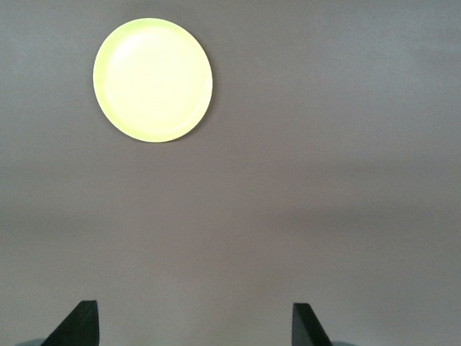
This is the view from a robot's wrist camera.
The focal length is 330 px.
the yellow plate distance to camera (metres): 0.524
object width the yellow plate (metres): 0.184
